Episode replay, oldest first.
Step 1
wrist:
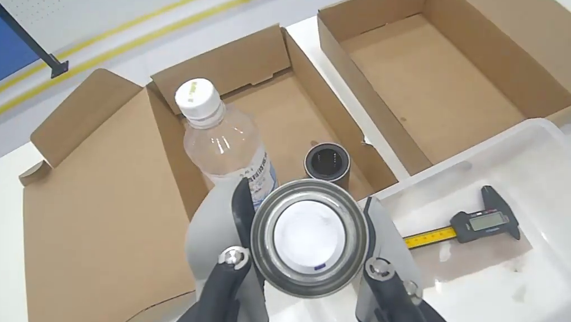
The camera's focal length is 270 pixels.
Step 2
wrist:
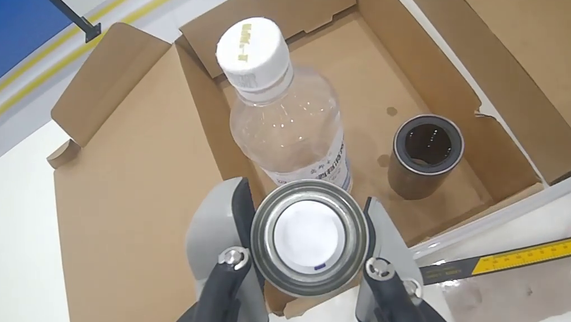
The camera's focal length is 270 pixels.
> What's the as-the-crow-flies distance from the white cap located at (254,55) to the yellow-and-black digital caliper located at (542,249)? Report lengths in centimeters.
roughly 26.6 cm
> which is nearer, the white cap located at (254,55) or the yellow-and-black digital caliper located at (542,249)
the white cap
